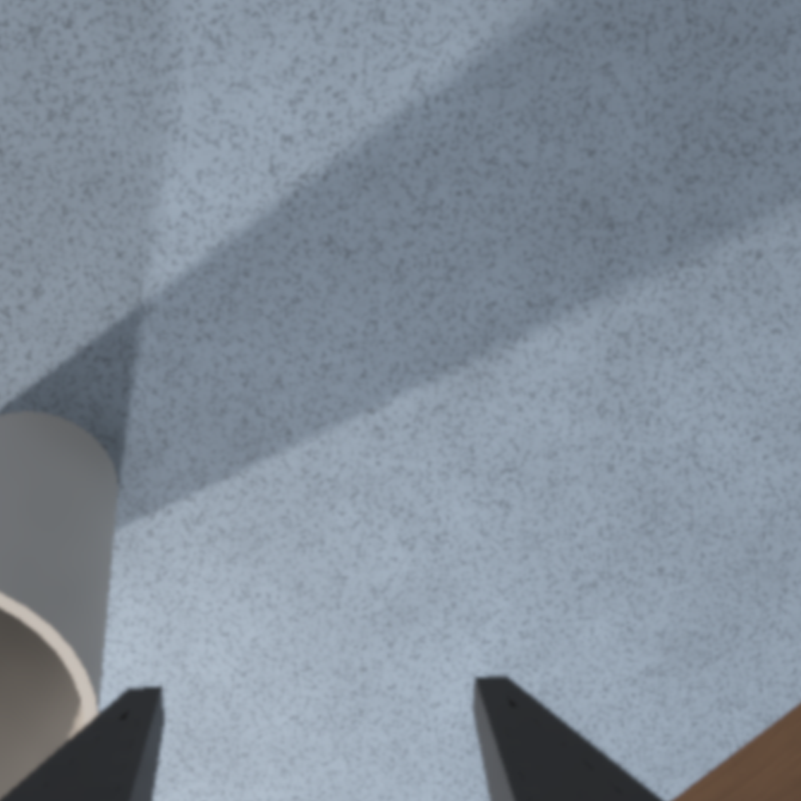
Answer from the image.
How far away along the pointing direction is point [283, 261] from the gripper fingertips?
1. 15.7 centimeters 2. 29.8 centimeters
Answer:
1.
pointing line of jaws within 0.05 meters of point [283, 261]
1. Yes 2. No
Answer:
1.
